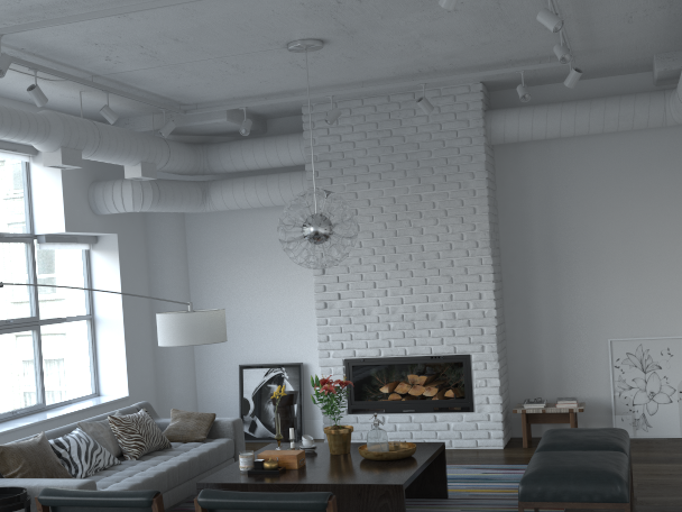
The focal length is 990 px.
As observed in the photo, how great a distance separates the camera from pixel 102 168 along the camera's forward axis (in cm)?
933

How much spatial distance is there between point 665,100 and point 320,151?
2993 mm

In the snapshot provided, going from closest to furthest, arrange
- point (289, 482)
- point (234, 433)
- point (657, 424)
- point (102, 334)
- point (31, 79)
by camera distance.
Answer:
point (289, 482) < point (31, 79) < point (234, 433) < point (657, 424) < point (102, 334)

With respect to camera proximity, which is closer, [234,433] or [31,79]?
[31,79]

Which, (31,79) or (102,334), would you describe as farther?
(102,334)

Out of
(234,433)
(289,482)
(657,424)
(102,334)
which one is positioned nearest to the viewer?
(289,482)

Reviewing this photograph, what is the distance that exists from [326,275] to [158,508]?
489 cm

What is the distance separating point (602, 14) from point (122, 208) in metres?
4.50

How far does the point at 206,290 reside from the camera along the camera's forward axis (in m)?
10.2

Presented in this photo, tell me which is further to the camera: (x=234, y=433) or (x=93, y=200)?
(x=93, y=200)

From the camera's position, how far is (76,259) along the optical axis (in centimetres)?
4330

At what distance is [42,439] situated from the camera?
6339 millimetres

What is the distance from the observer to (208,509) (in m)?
4.51

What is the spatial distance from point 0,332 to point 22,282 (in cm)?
3291

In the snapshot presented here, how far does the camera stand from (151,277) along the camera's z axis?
10.1 meters

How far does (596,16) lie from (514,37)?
0.64 meters

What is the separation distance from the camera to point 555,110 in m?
8.79

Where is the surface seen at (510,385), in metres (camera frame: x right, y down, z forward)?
(1.58, 1.21, 9.37)

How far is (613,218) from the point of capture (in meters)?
9.11

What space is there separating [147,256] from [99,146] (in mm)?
2402

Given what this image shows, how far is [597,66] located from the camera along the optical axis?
8.60 metres

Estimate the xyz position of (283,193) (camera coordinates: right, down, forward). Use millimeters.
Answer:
(-553, -592, 9481)

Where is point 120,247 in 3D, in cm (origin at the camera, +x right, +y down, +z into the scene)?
(-214, -8, 955)
